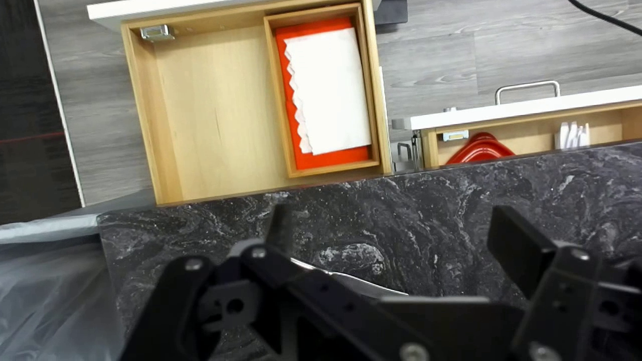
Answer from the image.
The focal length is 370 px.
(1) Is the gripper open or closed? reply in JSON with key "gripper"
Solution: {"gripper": "open"}
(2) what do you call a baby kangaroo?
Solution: A joey
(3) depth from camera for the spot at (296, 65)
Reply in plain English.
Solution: The spot at (296, 65) lies at roughly 626 mm from the camera.
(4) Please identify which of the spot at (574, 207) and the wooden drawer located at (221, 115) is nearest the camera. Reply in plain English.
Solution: Of the spot at (574, 207) and the wooden drawer located at (221, 115), nearest the camera position is the spot at (574, 207).
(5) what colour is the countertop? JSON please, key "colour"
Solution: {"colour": "black with white and grey veining"}
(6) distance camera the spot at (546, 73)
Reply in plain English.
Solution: The distance between the lens and the spot at (546, 73) is 1360 mm.
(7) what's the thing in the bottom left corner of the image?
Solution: It's a translucent plastic liner, like a bin bag.
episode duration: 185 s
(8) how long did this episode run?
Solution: The episode ran for 185 s.
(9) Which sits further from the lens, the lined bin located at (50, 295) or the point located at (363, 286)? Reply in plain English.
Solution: In this photo, of the point located at (363, 286) and the lined bin located at (50, 295), the more distant one is the lined bin.
